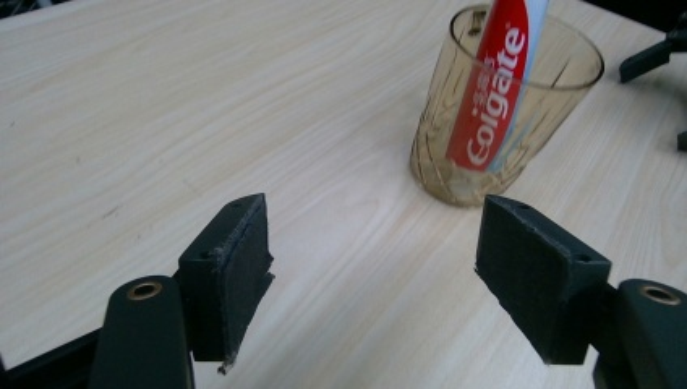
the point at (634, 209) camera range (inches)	10
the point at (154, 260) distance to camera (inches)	8
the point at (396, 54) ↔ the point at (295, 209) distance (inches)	8
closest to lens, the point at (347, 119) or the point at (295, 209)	point at (295, 209)
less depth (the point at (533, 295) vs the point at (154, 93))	point at (533, 295)
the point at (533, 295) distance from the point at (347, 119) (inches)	9
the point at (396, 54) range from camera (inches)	13
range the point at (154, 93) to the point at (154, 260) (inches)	6
